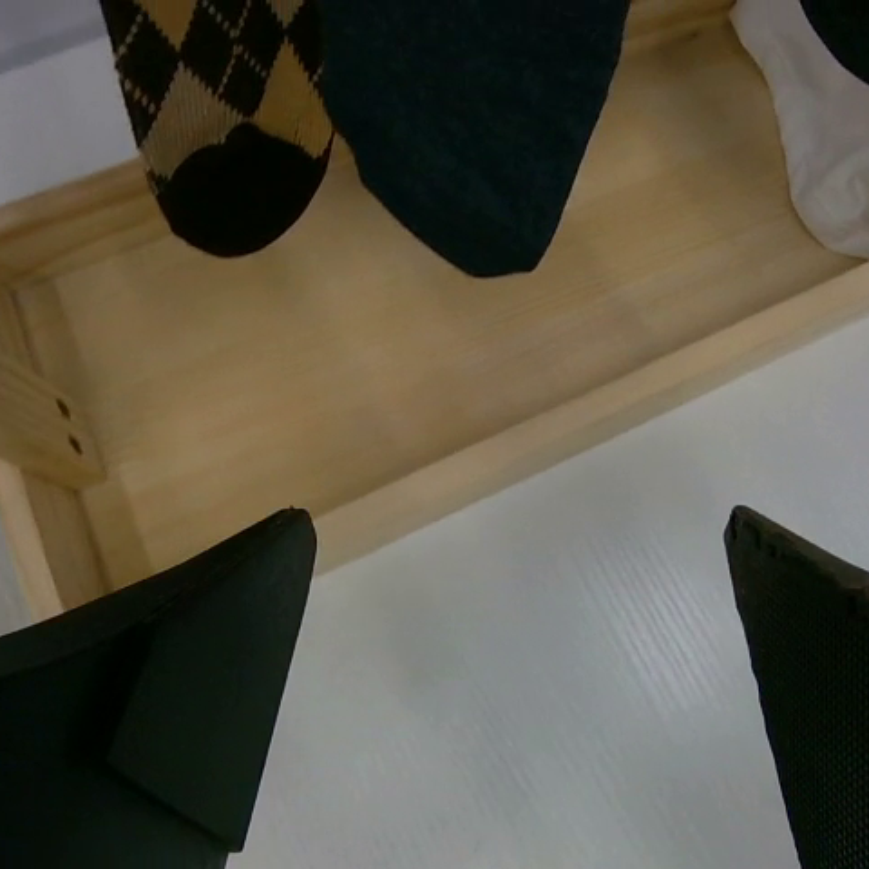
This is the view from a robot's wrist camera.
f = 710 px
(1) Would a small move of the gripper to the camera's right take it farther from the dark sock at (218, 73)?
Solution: yes
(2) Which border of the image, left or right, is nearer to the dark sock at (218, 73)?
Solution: left
